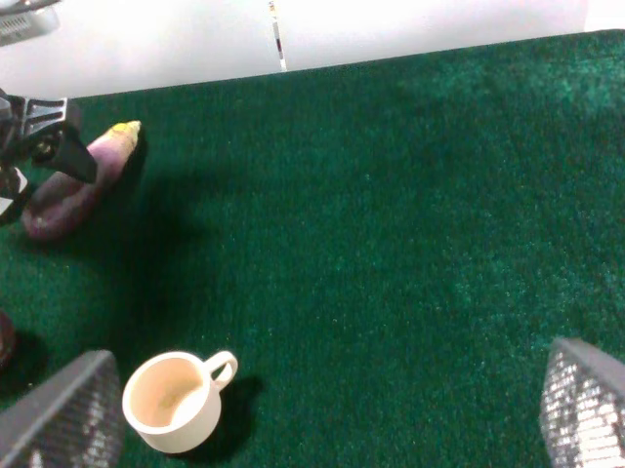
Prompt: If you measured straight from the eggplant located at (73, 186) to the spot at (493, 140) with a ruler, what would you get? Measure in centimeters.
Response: About 39.3 cm

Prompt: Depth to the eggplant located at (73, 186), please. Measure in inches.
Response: About 21.2 in

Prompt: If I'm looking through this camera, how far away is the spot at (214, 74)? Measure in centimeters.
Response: About 71.6 cm

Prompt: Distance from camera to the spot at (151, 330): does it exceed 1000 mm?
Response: No

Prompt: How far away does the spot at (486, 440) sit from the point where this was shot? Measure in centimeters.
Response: About 37.7 cm

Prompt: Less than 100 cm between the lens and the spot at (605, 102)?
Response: Yes

